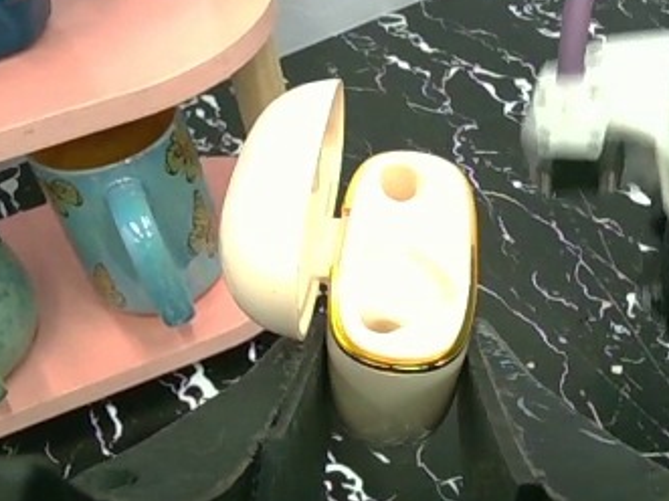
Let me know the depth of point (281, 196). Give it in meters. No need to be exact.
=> 0.12 m
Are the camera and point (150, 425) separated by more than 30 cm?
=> yes
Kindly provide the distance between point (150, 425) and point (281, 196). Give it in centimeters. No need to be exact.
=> 38 cm
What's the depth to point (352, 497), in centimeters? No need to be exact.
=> 41 cm
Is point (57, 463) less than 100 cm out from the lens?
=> yes
